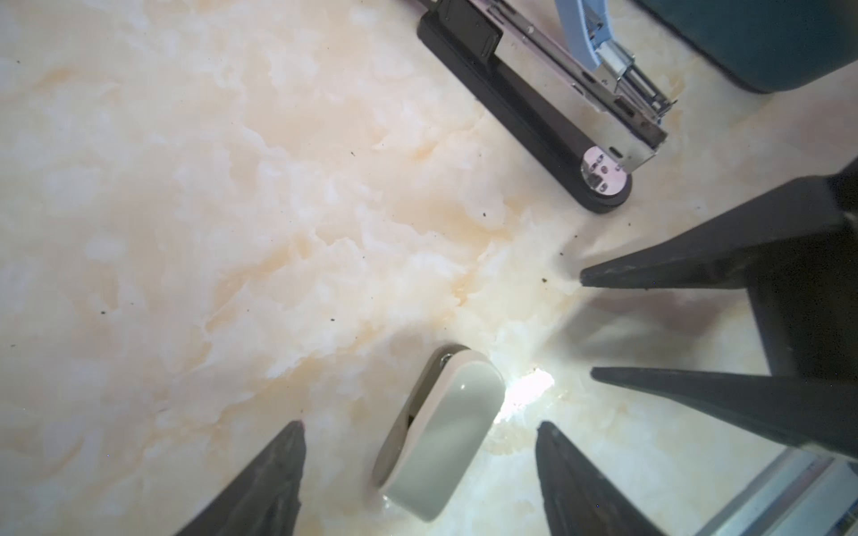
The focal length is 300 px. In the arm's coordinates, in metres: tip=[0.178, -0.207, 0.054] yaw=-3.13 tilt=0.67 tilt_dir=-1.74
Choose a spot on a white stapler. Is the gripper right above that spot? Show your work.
White stapler: pixel (441, 436)
Going straight down, the gripper lands at: (408, 423)
Offset right in the picture ≈ 0.012 m
Offset up in the picture ≈ -0.003 m
Picture right, in the arm's axes = (cos(yaw), sin(yaw)) = (cos(-3.13), sin(-3.13)) = (-1.000, -0.012)
Picture up, in the arm's axes = (-sin(yaw), cos(yaw)) = (0.012, -1.000)
Move = offset right * picture right + offset up * picture up = 0.012 * (-1.000, -0.012) + (-0.003) * (0.012, -1.000) = (-0.012, 0.003) m
Goal = tip + move = (0.178, -0.207) + (-0.012, 0.003) = (0.166, -0.204) m
Distance to move = sqrt((-0.012)^2 + 0.003^2) = 0.012 m
Lined up (within 0.02 m)? 0.012 < 0.02, so yes
